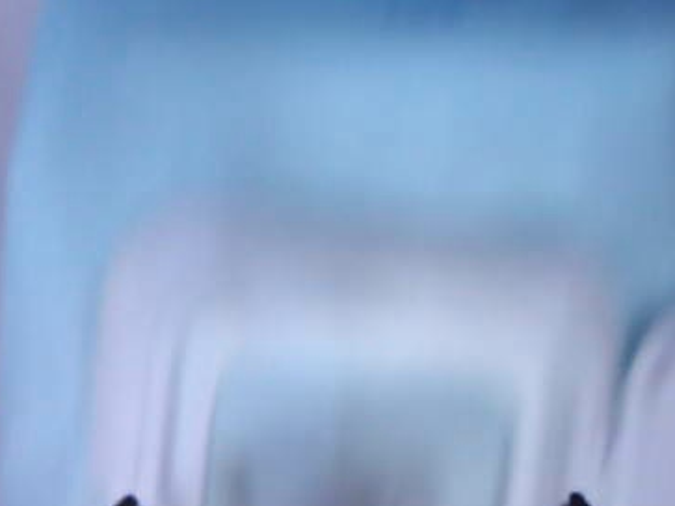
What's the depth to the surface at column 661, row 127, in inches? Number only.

5.6

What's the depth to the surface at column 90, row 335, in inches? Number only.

7.1

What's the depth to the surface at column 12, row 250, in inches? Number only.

7.1

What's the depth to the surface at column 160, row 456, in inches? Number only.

7.1

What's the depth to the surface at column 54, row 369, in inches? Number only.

7.2

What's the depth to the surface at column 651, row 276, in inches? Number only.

5.8

